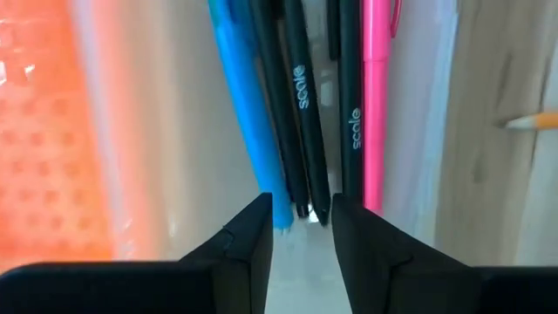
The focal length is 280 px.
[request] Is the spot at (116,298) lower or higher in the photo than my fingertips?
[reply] Lower.
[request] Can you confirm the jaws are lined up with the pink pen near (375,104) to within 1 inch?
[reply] No.
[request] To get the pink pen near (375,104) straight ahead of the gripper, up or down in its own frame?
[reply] up
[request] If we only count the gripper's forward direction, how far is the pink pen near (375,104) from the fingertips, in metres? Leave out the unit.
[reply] 0.030
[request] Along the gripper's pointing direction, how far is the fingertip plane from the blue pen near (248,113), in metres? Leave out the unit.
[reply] 0.029
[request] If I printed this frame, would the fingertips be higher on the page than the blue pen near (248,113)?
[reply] No.
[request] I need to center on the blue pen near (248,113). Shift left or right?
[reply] left
